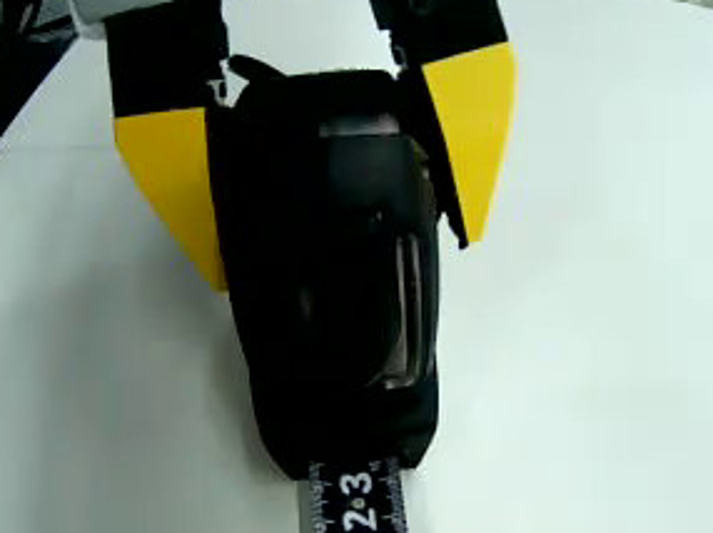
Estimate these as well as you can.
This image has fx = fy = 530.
The z-distance from the camera to the point at (709, 135) is 25.6 centimetres.
From where the picture was taken, the point at (454, 462) is about 13.8 centimetres away.
In this image, the depth of the case @ (335, 290) is roughly 9.8 centimetres.
As for the point at (23, 310) and the point at (679, 143), the farther away is the point at (679, 143).
